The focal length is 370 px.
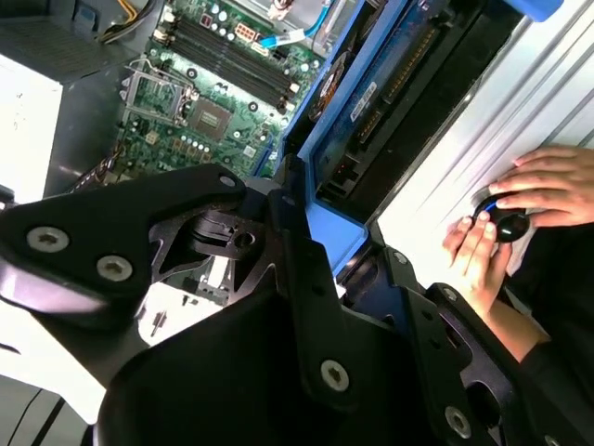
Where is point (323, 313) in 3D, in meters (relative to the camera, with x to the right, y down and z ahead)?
(0.006, 0.020, 0.079)

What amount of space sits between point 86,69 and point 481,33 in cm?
31.9

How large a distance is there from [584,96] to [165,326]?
2.187 ft

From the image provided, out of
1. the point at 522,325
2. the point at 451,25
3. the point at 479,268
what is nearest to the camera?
the point at 451,25

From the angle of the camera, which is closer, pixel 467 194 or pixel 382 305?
pixel 382 305

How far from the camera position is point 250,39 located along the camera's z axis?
37.1cm

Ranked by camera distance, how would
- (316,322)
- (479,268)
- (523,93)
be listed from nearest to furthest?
1. (316,322)
2. (523,93)
3. (479,268)

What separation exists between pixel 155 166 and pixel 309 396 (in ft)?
1.463

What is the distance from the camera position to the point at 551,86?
0.416 m

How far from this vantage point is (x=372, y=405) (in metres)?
0.071

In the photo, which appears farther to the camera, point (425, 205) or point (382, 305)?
point (425, 205)

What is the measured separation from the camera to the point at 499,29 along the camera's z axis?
108mm

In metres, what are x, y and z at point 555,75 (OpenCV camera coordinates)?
(0.293, -0.164, 0.410)

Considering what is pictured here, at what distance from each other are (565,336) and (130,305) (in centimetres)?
79.3

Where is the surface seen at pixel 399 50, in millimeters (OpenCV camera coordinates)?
(34, -56, 119)

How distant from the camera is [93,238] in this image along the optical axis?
7.0 centimetres

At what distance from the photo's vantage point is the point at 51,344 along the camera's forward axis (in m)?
0.063

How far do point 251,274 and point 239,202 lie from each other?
22 millimetres

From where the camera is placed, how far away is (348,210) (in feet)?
0.464

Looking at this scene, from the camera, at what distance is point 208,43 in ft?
1.246

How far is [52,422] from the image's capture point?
108.2 centimetres

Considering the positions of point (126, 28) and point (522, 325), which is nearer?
point (126, 28)

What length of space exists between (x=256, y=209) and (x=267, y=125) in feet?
1.085
